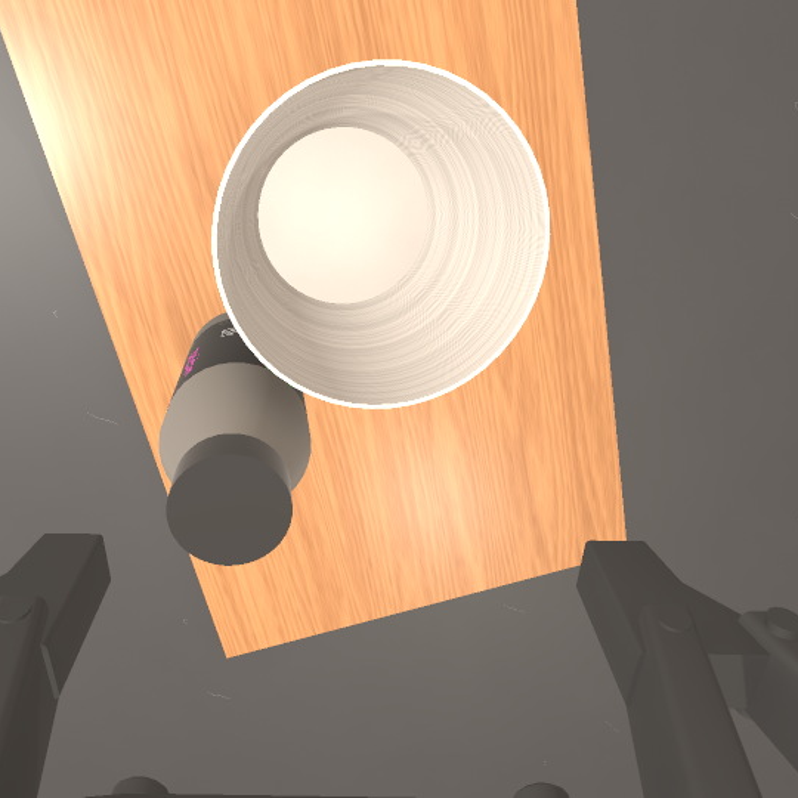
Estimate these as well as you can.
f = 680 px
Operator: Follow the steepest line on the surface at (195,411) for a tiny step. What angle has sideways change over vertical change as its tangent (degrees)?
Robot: 20
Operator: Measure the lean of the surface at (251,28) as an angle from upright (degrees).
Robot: 90
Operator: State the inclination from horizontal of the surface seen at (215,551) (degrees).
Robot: 0
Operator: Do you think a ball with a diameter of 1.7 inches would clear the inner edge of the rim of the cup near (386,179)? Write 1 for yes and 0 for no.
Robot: 1
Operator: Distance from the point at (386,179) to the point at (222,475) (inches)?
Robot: 5.8
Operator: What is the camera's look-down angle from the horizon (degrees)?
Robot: 68
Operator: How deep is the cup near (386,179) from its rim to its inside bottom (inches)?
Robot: 3.6
